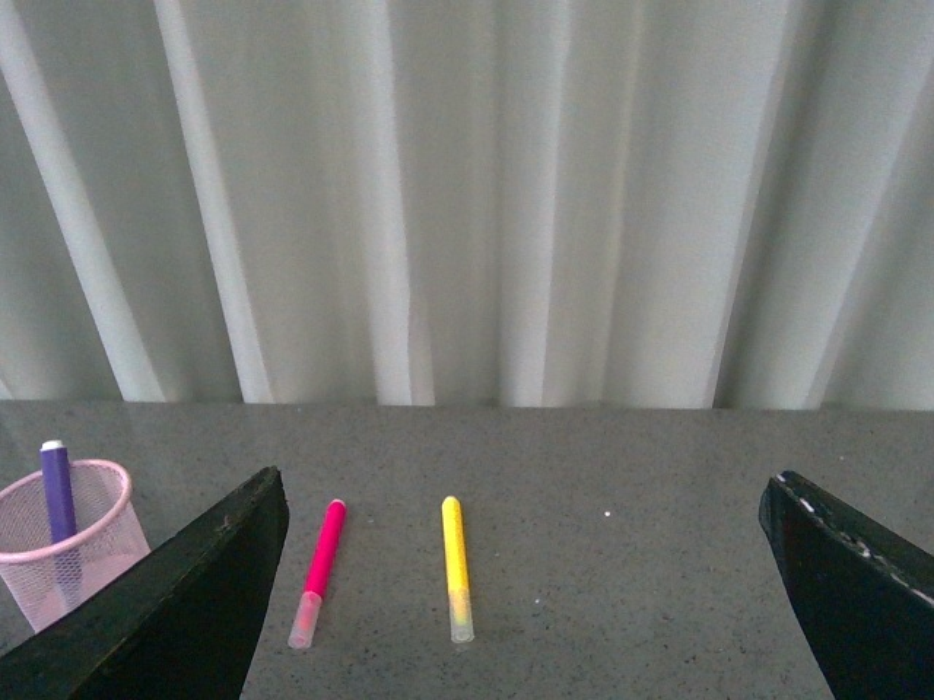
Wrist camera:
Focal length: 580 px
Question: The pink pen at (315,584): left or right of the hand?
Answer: left

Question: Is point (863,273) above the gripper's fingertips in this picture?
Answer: yes

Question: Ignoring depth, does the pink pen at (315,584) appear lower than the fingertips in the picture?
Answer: yes

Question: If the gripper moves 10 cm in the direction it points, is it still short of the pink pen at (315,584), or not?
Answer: yes

